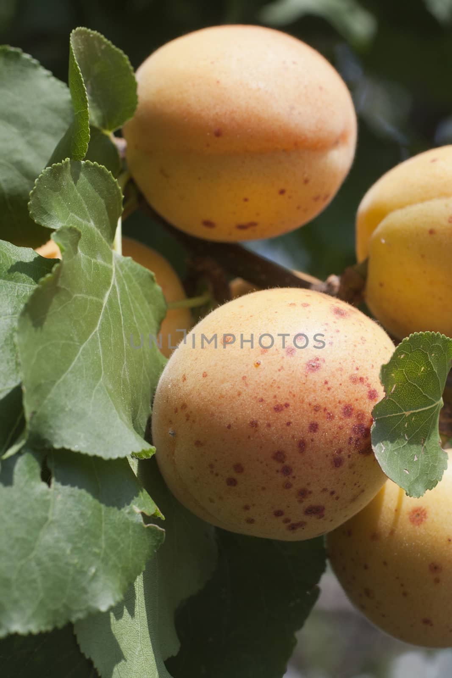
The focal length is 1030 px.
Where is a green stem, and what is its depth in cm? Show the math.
Pixel: (190, 301)
Opposite edges: (167, 307), (211, 298)
Size in the image = √((211 − 167)² + (307 − 298)²) = 45 px
Actual size ≈ 1.0 cm
Depth = focal length × actual size / size in the image = 1030 × 1.0 / 45 = 22.9 cm
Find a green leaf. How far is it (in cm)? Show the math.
Pixel: (89, 323)
Opposite edges: (81, 162), (95, 454)
Size in the image = √((95 − 81)² + (454 − 162)²) = 292 px
Actual size ≈ 4.9 cm
Depth = focal length × actual size / size in the image = 1030 × 4.9 / 292 = 17.3 cm
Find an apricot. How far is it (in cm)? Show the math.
Pixel: (272, 414)
Opposite edges: (231, 530), (317, 292)
Size in the image = √((317 − 231)² + (530 − 292)²) = 253 px
Actual size ≈ 4.3 cm
Depth = focal length × actual size / size in the image = 1030 × 4.3 / 253 = 17.5 cm
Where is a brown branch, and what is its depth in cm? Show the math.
Pixel: (259, 265)
Opposite edges: (141, 208), (360, 298)
Size in the image = √((360 − 141)² + (298 − 208)²) = 237 px
Actual size ≈ 5.5 cm
Depth = focal length × actual size / size in the image = 1030 × 5.5 / 237 = 23.9 cm
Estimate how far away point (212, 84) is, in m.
0.208
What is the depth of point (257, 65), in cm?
20.9
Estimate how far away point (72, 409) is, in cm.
16.3
